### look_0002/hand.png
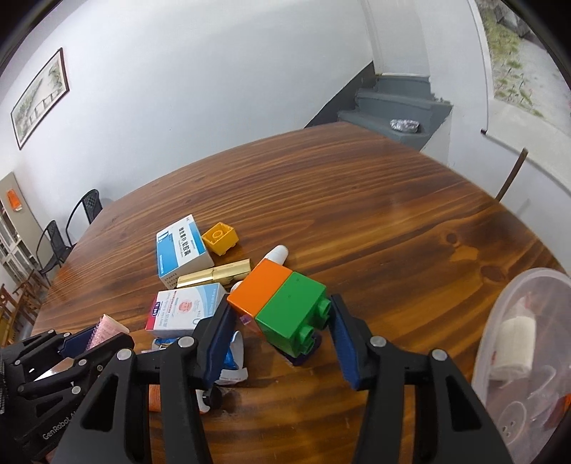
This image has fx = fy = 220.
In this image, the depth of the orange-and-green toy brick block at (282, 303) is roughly 0.096 metres.
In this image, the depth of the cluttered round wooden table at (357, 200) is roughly 0.278 metres.
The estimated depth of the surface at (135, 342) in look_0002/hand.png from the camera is 0.179 metres.
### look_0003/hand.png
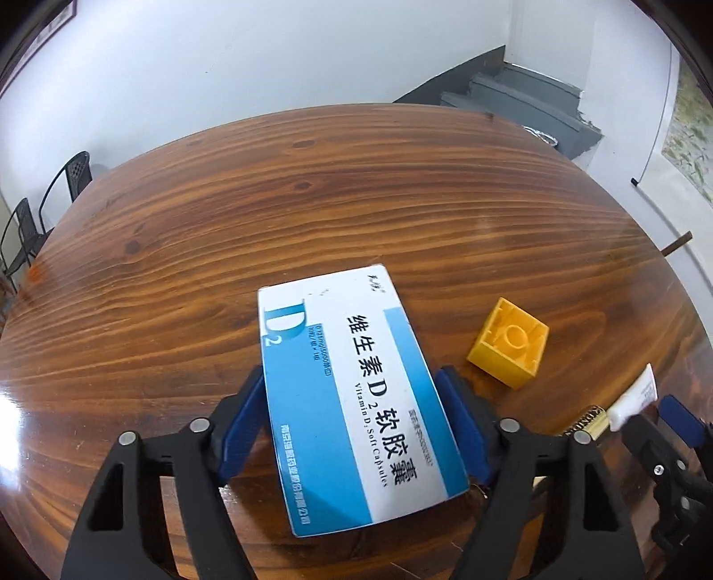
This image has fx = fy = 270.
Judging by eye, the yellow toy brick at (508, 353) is 0.108 metres from the camera.
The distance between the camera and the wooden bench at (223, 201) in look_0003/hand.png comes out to 0.220 metres.
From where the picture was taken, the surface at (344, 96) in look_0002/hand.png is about 1.543 metres away.
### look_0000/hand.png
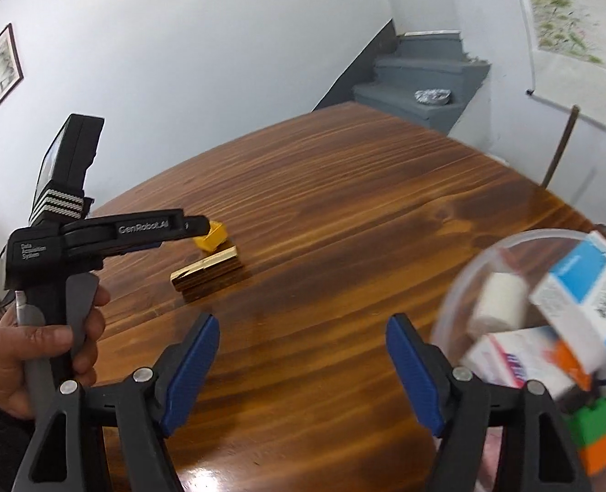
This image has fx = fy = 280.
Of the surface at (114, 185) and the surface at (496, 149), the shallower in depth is the surface at (496, 149).
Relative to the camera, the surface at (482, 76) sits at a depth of 0.963 metres.
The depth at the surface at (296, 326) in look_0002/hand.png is 0.088 metres.
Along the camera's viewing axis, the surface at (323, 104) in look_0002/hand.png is 1.574 metres out.
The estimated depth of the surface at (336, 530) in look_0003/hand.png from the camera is 0.062 metres.
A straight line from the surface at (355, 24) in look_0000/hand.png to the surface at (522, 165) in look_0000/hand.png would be 1.424 metres long.
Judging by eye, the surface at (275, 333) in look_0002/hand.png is 0.089 metres from the camera.
